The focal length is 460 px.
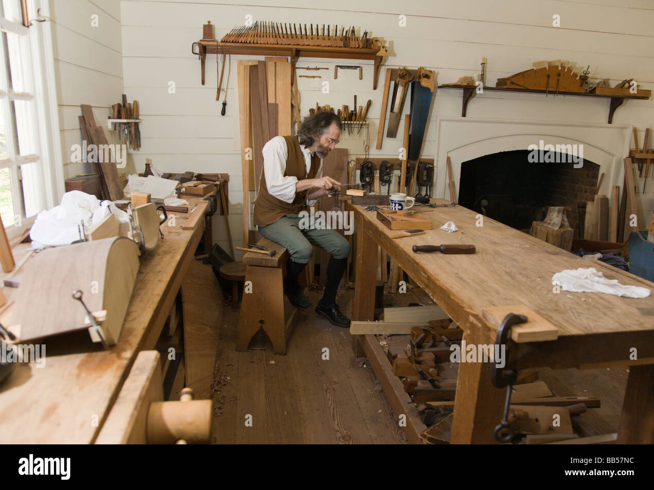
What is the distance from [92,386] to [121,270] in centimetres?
45

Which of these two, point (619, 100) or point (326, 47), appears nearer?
point (326, 47)

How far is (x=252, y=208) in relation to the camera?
14.8 feet

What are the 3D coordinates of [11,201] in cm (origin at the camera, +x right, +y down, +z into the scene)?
(-163, -23, 237)

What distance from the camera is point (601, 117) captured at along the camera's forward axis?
493 cm

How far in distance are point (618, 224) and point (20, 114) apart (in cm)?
561

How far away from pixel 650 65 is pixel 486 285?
484 centimetres

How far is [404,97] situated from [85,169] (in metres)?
2.90

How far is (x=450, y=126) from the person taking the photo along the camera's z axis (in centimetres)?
467

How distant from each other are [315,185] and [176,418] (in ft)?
8.87

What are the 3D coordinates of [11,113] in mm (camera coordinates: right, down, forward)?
(-1639, -685, 2384)

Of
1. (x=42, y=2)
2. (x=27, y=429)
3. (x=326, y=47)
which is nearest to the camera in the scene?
(x=27, y=429)

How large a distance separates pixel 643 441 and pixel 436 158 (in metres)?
3.34

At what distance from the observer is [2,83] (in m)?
2.30

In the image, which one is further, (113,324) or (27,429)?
(113,324)

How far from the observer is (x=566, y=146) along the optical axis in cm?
493

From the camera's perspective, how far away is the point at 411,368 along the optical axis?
2.58 metres

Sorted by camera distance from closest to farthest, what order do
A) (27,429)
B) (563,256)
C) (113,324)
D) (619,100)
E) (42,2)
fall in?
(27,429) → (113,324) → (563,256) → (42,2) → (619,100)

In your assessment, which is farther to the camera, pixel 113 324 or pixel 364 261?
pixel 364 261

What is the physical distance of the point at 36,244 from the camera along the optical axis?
6.16ft

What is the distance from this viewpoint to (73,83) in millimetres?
2956

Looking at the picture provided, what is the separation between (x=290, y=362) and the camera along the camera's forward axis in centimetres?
316

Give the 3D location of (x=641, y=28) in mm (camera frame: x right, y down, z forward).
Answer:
(3320, -2289, 4865)
